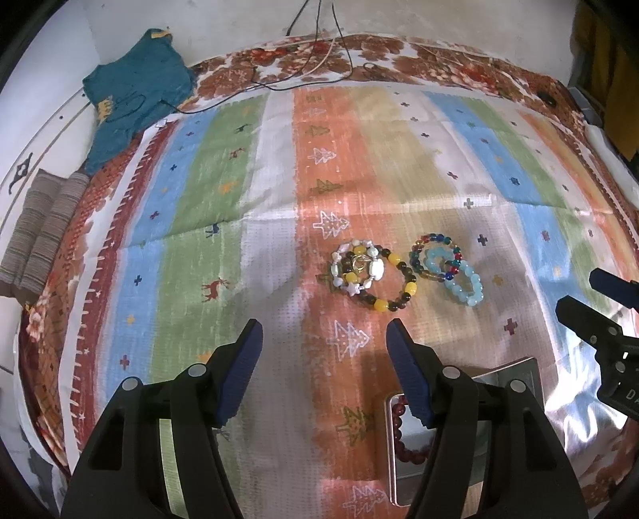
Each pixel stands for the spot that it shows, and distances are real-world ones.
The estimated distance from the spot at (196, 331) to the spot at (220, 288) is six centimetres.
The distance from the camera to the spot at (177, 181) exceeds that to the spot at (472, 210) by six centimetres.
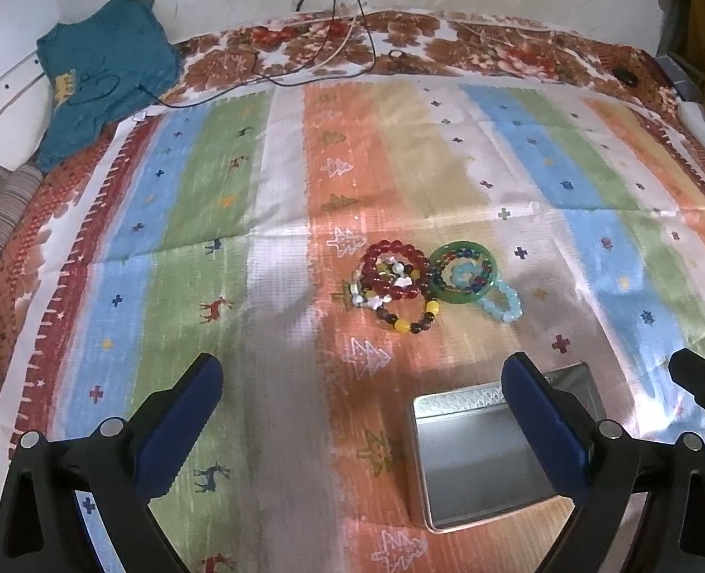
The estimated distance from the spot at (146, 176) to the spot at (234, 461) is forty-four centimetres.
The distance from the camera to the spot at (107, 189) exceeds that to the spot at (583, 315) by fourteen centimetres.
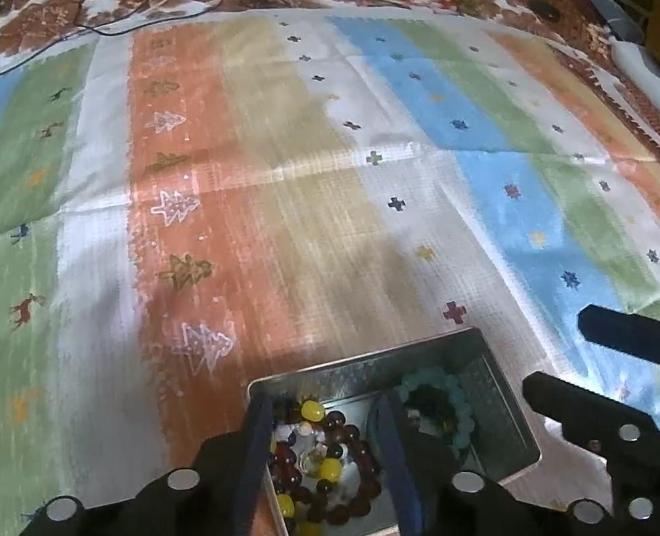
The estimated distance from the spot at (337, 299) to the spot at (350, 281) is two centimetres.
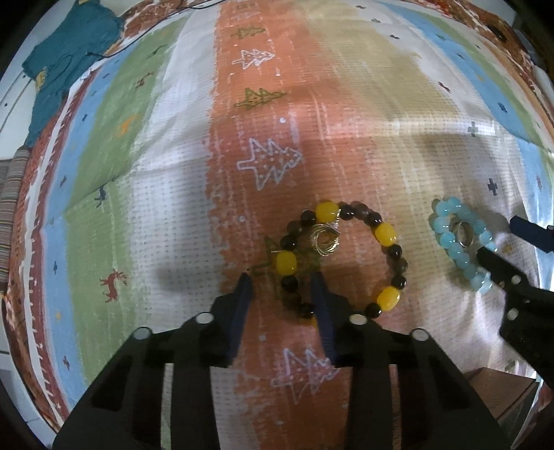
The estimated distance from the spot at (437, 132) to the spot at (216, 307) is twenty centimetres.
